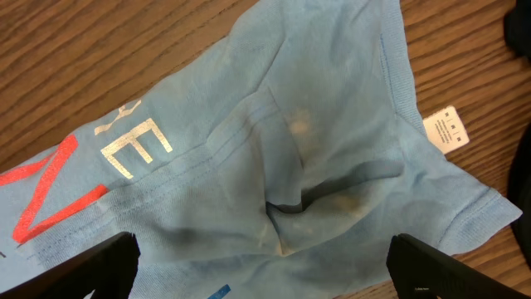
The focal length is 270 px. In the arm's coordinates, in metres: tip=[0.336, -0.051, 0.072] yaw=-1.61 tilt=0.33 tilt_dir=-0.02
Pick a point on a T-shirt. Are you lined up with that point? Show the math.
T-shirt: pixel (264, 169)
Spot straight below the gripper: (264, 198)
Gap right in the image ≈ 0.000 m
Gap up in the image ≈ 0.016 m
Image right, in the arm's axes = (cos(yaw), sin(yaw)) = (cos(-1.61), sin(-1.61)) = (-0.039, -0.999)
Image up, in the arm's axes = (-sin(yaw), cos(yaw)) = (0.999, -0.039)
Move = gap right × image right + gap up × image up = 0.000 × (-0.039, -0.999) + 0.016 × (0.999, -0.039) = (0.016, -0.001) m
Target = tip + move = (0.336, -0.051) + (0.016, -0.001) = (0.352, -0.052) m
Length of the move = √(0.016² + (-0.001)²) = 0.016 m
Lined up (within 0.02 m)? 0.016 < 0.02, so yes
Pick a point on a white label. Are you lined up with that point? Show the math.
White label: pixel (443, 124)
Spot straight below the gripper: (264, 198)
Gap right in the image ≈ 0.113 m
Gap up in the image ≈ 0.042 m
Image right, in the arm's axes = (cos(yaw), sin(yaw)) = (cos(-1.61), sin(-1.61)) = (-0.039, -0.999)
Image up, in the arm's axes = (-sin(yaw), cos(yaw)) = (0.999, -0.039)
Move = gap right × image right + gap up × image up = 0.113 × (-0.039, -0.999) + 0.042 × (0.999, -0.039) = (0.038, -0.115) m
Target = tip + move = (0.336, -0.051) + (0.038, -0.115) = (0.374, -0.166) m
Length of the move = √(0.038² + (-0.115)²) = 0.121 m
Lined up (within 0.02 m)? 0.121 ≥ 0.02, so no
